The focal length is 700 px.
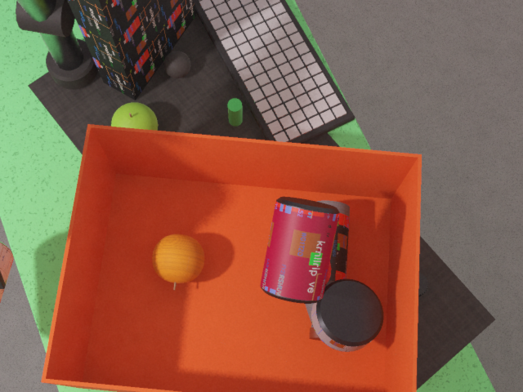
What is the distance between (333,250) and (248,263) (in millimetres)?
125

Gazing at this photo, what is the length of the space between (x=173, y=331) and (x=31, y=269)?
21.4 cm

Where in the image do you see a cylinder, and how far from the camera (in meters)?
(234,112), 0.970 meters

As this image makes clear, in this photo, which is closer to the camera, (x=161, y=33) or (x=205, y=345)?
(x=205, y=345)

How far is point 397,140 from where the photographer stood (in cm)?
197.2

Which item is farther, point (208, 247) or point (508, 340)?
point (508, 340)

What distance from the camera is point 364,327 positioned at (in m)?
0.837

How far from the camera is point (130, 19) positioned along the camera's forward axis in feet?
2.865

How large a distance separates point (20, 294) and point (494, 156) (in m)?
1.350

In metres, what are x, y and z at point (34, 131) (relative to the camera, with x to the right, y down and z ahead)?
(-0.330, -0.094, 1.011)

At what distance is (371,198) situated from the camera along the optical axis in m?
0.985

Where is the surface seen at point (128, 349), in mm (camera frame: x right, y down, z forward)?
(-175, 203, 916)

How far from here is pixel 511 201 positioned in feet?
6.311

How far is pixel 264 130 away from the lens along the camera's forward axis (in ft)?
3.285

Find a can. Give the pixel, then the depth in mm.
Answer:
(347, 315), 840 mm

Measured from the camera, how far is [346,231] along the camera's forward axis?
0.926 m

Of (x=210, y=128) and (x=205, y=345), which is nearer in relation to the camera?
(x=205, y=345)

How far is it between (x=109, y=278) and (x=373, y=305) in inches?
14.03

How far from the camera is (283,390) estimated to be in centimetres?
90.4
